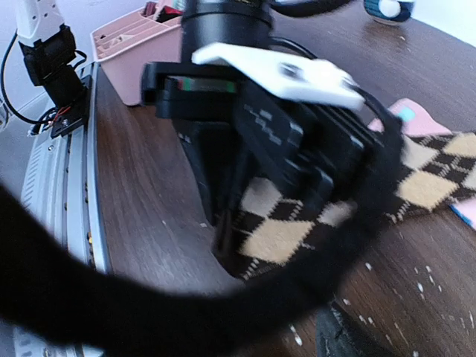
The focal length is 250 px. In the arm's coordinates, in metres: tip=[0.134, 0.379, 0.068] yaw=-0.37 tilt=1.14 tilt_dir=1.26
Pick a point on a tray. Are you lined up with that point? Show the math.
Tray: at (123, 56)
Going straight down, the gripper lands at: (260, 328)
Gap right in the picture ≈ -0.134 m
Gap up in the picture ≈ 0.255 m
Picture right, in the arm's axes = (cos(yaw), sin(yaw)) = (cos(-0.37), sin(-0.37)) = (0.932, -0.362)
Picture up, in the arm's axes = (-sin(yaw), cos(yaw)) = (0.362, 0.932)
Move = gap right * picture right + gap up * picture up = -0.134 * (0.932, -0.362) + 0.255 * (0.362, 0.932) = (-0.033, 0.286) m
Target = tip + move = (0.134, 0.379) + (-0.033, 0.286) = (0.101, 0.665) m
Distance to move = sqrt((-0.033)^2 + 0.286^2) = 0.288 m
Lined up (within 0.02 m)? 0.288 >= 0.02, so no
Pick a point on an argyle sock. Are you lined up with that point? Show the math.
Argyle sock: at (297, 230)
Going straight down, the gripper lands at: (260, 328)
Gap right in the picture ≈ 0.030 m
Gap up in the picture ≈ 0.062 m
Picture right, in the arm's axes = (cos(yaw), sin(yaw)) = (cos(-0.37), sin(-0.37)) = (0.932, -0.362)
Picture up, in the arm's axes = (-sin(yaw), cos(yaw)) = (0.362, 0.932)
Move = gap right * picture right + gap up * picture up = 0.030 * (0.932, -0.362) + 0.062 * (0.362, 0.932) = (0.050, 0.047) m
Target = tip + move = (0.134, 0.379) + (0.050, 0.047) = (0.184, 0.426) m
Distance to move = sqrt(0.050^2 + 0.047^2) = 0.069 m
Lined up (within 0.02 m)? 0.069 >= 0.02, so no
